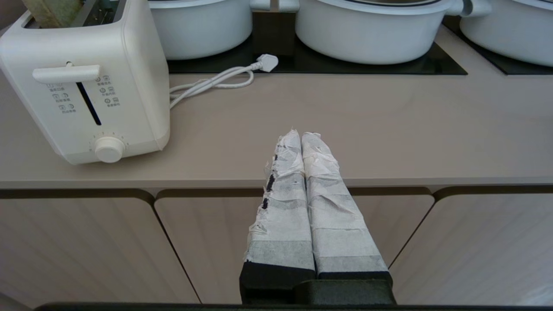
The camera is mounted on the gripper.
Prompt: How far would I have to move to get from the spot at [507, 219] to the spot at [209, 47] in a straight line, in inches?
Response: About 24.1in.

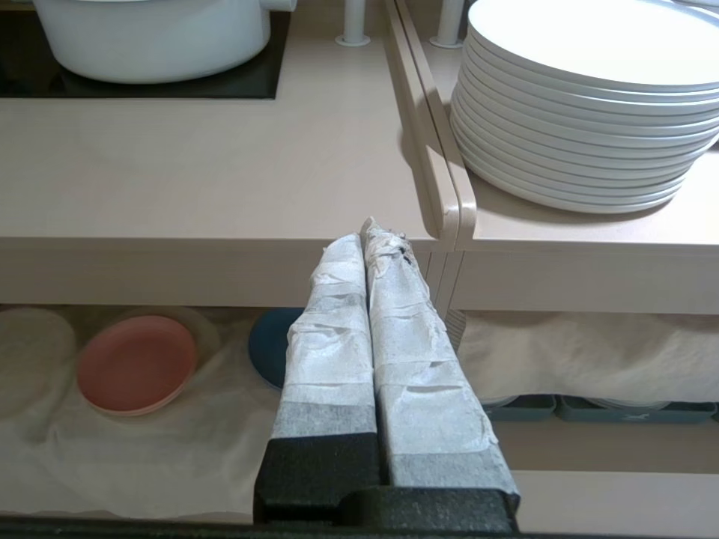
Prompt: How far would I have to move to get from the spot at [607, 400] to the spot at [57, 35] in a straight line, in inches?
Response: About 37.9in.

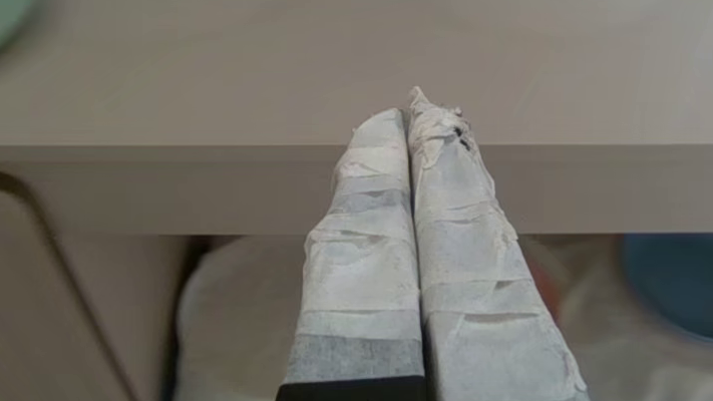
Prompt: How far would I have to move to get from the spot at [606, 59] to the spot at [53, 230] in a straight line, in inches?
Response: About 16.3in.

